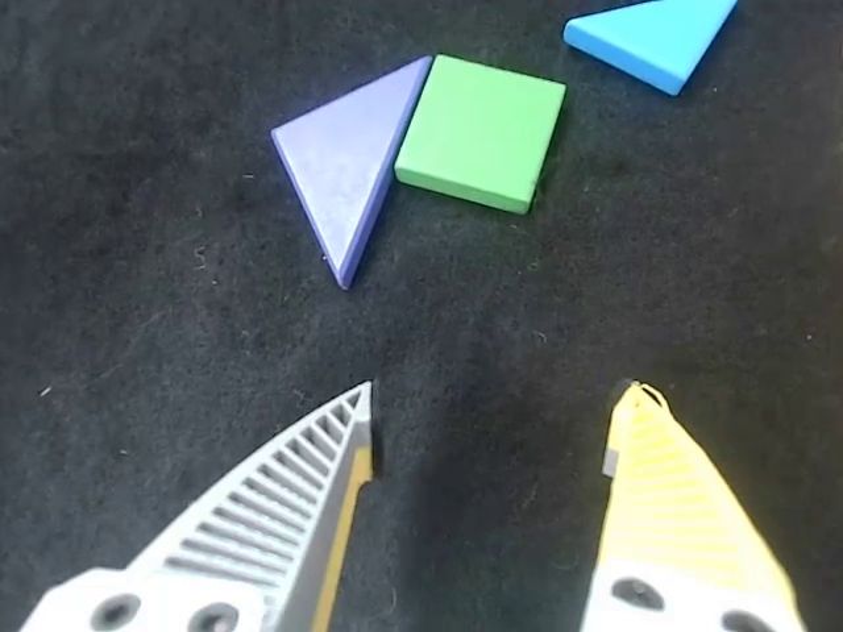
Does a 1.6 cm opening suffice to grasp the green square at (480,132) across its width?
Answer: no
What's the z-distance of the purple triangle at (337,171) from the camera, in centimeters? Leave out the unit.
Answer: 16.1
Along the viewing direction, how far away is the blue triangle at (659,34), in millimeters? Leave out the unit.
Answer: 161
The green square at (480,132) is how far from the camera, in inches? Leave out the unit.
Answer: 6.2
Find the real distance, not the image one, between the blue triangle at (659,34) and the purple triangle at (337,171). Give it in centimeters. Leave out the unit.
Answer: 9.4
